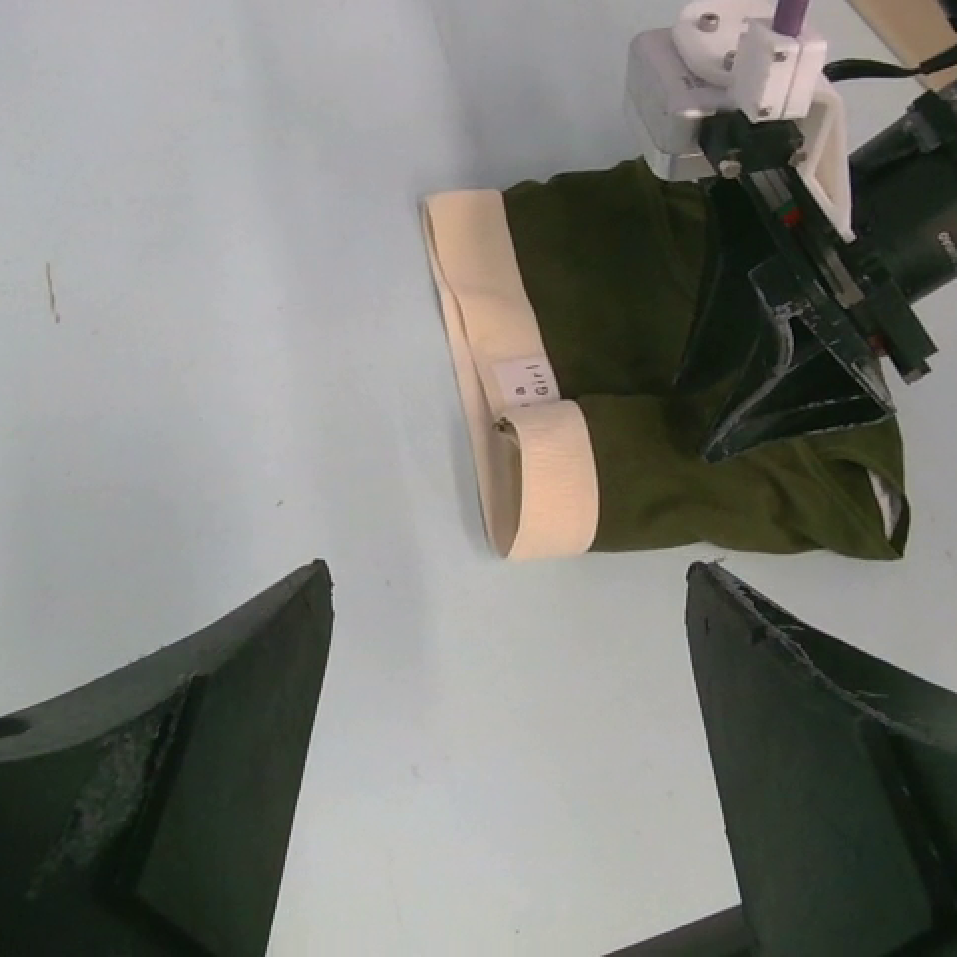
To bring the tool in line with the garment at <569, 274>, nudge it right.
